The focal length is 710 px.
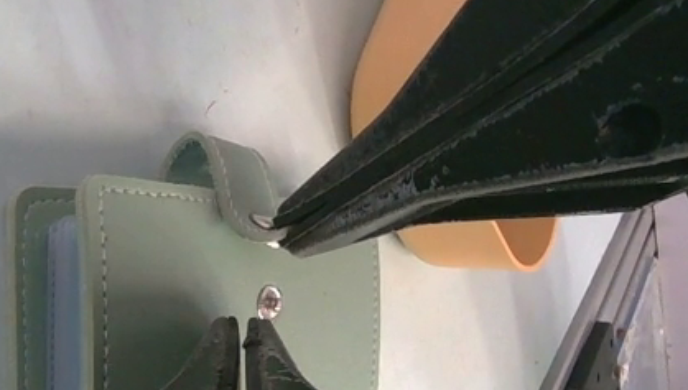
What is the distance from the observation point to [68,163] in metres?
0.146

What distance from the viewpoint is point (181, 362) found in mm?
137

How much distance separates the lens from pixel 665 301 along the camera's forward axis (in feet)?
2.332

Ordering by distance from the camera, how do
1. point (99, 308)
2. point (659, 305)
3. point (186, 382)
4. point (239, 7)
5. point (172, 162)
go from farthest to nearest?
point (659, 305) → point (239, 7) → point (172, 162) → point (99, 308) → point (186, 382)

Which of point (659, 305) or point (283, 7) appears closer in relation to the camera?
point (283, 7)

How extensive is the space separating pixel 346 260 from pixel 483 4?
0.294 feet

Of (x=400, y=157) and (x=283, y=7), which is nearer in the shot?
(x=400, y=157)

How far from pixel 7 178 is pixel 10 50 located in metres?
0.026

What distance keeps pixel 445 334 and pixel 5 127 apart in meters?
0.214

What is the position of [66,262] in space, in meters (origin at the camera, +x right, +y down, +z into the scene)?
(-0.052, 0.013, 0.126)

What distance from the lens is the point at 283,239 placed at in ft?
0.510

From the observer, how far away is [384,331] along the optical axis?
25.9cm

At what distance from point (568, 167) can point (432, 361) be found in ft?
0.646

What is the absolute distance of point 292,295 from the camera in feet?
0.553

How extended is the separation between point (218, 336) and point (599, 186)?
0.082 metres

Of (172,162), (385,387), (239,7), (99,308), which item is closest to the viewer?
(99,308)

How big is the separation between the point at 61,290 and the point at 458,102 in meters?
0.079

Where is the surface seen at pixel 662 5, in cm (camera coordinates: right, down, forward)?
(3.8, -2.3, 9.3)

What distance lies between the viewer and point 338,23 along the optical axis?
0.241m

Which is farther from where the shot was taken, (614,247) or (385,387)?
(614,247)

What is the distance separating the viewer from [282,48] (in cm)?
21.4

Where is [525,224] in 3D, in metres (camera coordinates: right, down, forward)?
(0.067, 0.012, 0.279)

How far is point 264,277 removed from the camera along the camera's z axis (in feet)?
0.528
